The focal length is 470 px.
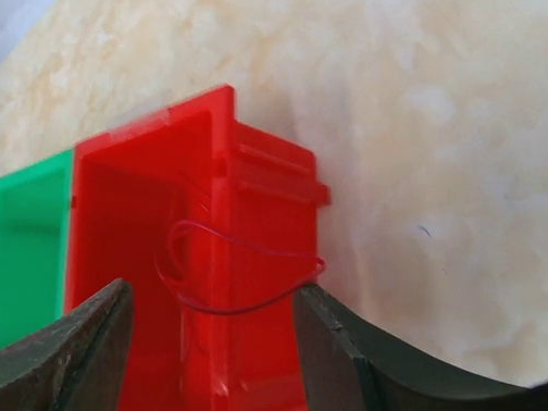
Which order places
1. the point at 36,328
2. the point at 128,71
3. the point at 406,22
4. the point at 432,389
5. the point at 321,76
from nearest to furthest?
the point at 432,389, the point at 406,22, the point at 321,76, the point at 36,328, the point at 128,71

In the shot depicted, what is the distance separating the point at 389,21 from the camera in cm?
23.5

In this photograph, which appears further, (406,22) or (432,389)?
(406,22)

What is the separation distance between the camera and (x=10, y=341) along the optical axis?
0.315 metres

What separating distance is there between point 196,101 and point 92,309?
11.3cm

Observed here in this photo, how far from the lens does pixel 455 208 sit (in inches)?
8.00

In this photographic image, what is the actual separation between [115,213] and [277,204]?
4.16 inches

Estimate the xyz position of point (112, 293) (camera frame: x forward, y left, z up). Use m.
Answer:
(0.122, 0.043, -0.024)

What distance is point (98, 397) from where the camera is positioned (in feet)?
0.329

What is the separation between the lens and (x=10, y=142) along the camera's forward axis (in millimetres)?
522

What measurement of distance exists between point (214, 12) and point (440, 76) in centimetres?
17.0

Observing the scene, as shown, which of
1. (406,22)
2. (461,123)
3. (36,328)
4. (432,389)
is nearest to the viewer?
(432,389)

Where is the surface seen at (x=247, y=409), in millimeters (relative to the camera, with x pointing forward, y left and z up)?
(169, 10, -75)

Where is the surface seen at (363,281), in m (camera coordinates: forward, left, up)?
(0.224, -0.041, -0.035)

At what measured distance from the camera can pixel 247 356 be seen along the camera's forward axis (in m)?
0.175

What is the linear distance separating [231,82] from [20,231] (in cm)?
19.1

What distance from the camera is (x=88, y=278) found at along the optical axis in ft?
0.796

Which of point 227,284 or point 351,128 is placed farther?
point 351,128

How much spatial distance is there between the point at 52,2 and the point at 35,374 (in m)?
0.533

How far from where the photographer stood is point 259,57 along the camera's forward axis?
11.29 inches

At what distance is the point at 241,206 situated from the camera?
184mm

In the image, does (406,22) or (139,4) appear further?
(139,4)

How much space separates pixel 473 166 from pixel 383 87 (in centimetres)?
5.9
